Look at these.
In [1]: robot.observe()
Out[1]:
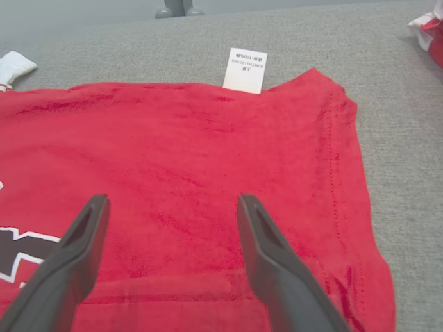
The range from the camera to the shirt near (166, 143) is 20.4 cm.
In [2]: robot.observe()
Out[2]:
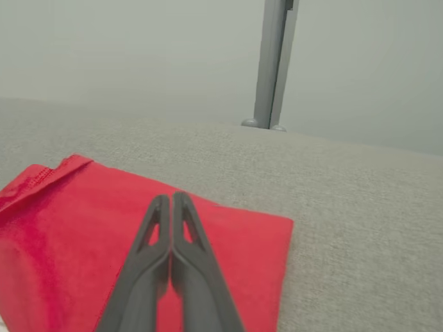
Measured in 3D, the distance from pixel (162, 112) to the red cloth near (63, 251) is 66.6 cm.
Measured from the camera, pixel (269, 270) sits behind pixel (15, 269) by 3.6 cm.
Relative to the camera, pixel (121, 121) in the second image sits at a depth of 43.2 cm.
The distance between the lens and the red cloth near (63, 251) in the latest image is 18.2 cm.
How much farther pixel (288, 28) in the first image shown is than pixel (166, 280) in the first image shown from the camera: 15.9 cm.
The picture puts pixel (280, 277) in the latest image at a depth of 20.2 cm.
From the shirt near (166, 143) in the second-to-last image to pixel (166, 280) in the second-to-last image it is 9.2 cm.
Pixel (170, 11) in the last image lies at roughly 68.4 cm from the camera.
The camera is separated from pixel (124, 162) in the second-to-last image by 19.4 cm.
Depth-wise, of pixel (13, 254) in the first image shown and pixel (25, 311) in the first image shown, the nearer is pixel (25, 311) in the first image shown.
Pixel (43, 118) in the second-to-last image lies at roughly 22.5 cm from the camera.
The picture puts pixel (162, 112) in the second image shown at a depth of 81.7 cm.
